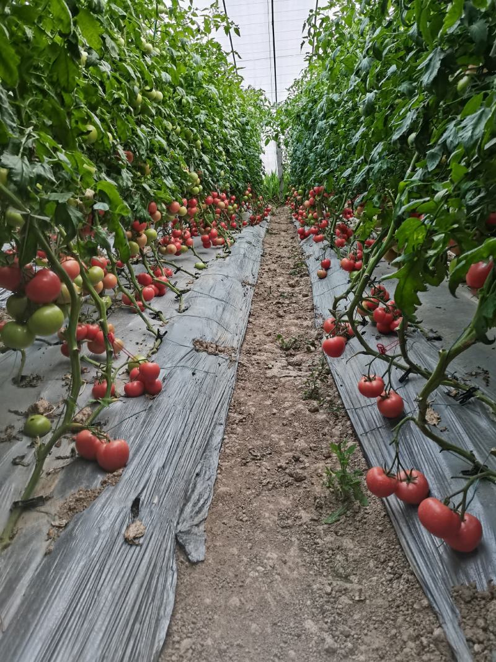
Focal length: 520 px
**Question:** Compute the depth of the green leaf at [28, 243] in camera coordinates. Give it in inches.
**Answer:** Looks like 32.4 in.

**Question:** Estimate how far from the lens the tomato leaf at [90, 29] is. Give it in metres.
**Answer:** Maybe 0.841 m.

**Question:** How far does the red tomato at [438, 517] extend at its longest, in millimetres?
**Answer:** It's 77 mm long.

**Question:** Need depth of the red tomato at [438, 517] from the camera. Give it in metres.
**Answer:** About 0.884 m.

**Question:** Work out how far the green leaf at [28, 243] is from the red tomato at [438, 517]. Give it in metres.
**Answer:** Around 0.809 m, point to point.

